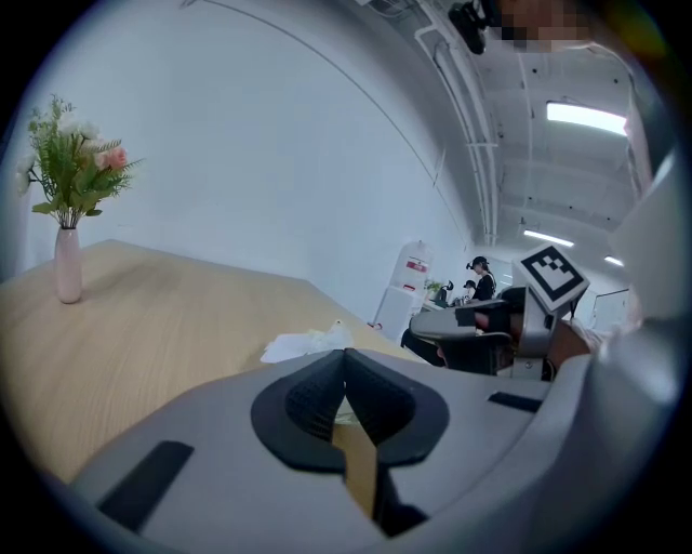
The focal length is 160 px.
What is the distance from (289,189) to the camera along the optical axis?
28.98 inches

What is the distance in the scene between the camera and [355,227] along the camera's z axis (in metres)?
1.06

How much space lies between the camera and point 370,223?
3.724ft

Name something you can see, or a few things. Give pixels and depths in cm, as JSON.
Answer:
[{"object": "white sheet", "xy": [305, 344], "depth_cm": 23.8}]

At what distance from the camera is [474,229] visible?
328.6cm

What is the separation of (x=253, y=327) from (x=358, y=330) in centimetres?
31.5

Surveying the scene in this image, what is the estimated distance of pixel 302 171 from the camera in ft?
2.44

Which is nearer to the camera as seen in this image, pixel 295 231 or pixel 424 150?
pixel 295 231

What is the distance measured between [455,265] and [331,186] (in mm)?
3043

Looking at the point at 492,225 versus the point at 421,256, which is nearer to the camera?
the point at 421,256

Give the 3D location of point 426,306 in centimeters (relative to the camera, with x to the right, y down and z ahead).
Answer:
(96.1, 38.9, 178.0)

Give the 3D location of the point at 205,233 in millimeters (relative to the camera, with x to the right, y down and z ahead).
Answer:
(-593, -174, 562)

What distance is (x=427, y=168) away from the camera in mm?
1423

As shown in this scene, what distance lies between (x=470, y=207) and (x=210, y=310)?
404.9 cm

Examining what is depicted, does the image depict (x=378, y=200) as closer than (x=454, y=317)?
No

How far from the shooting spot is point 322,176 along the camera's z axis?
32.28 inches

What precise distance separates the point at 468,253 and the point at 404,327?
339.4cm

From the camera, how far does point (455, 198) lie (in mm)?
2092
